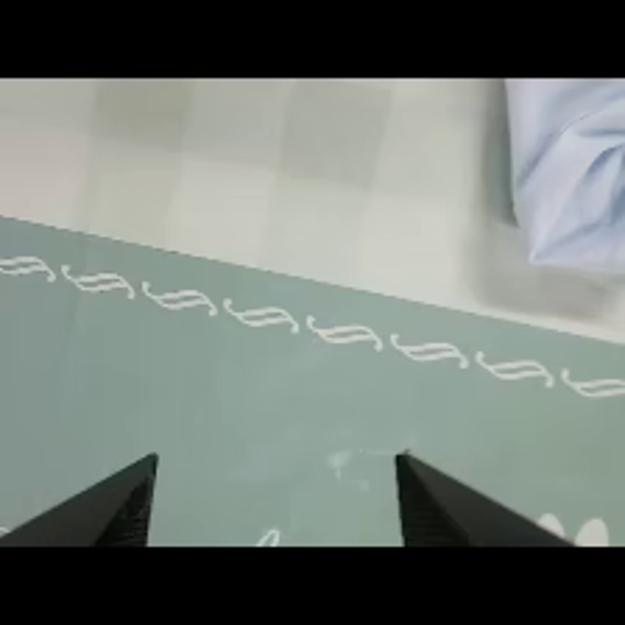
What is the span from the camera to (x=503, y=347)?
0.871ft

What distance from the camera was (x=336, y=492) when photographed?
10.85 inches

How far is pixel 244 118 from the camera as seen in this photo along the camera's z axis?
0.864ft

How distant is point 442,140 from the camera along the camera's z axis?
259 millimetres

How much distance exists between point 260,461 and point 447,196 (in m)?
0.14

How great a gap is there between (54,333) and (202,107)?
0.376 feet

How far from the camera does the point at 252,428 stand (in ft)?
0.91

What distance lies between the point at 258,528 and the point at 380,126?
177 mm

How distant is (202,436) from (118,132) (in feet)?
0.44

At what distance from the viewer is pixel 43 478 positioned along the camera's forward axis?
28.3cm

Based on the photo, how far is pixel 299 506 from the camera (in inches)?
10.91

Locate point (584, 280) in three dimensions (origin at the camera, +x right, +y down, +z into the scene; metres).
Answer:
(0.127, -0.027, 0.260)

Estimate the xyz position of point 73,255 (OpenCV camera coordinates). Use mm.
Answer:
(-84, -40, 274)

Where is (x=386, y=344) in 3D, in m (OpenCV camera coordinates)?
(0.049, -0.001, 0.269)

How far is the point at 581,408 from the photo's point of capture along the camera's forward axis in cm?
26.6

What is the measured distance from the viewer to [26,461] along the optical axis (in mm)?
283

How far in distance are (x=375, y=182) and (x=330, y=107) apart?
0.116 feet

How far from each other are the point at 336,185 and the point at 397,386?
8.8 cm
